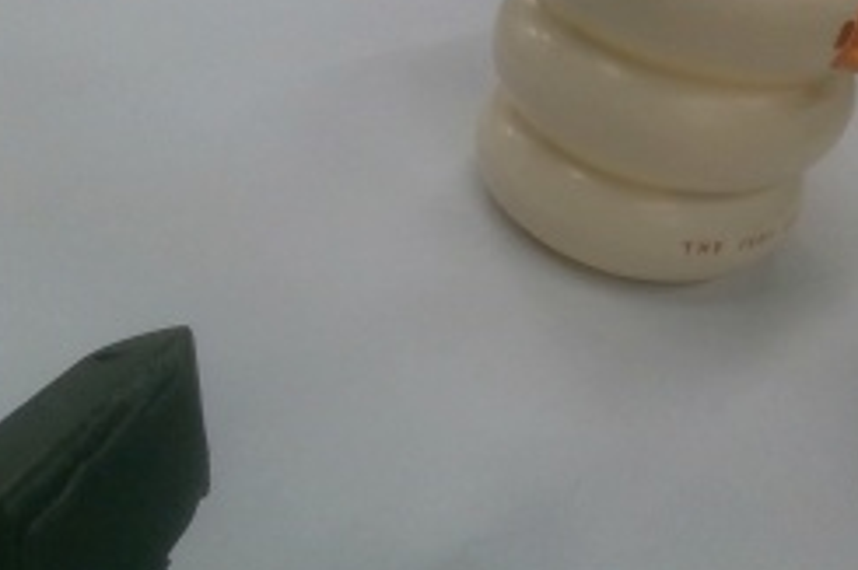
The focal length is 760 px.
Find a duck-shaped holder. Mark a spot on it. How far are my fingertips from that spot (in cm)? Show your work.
Where the fingertips would meet: pixel (531, 362), depth ≈ 11.4 cm
Duck-shaped holder: pixel (695, 22), depth ≈ 16.3 cm
Ahead = object depth - fingertip depth = 16.3 - 11.4 = 4.9 cm
Right of the fingertips ≈ 4.0 cm
Down from the fingertips ≈ -7.0 cm
Total distance = √(ahead² + right² + down²) = √(4.9² + 4.0² + (-7.0)²) = 9.4 cm
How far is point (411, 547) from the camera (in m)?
0.155
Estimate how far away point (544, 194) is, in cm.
20.9
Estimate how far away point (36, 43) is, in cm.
26.9
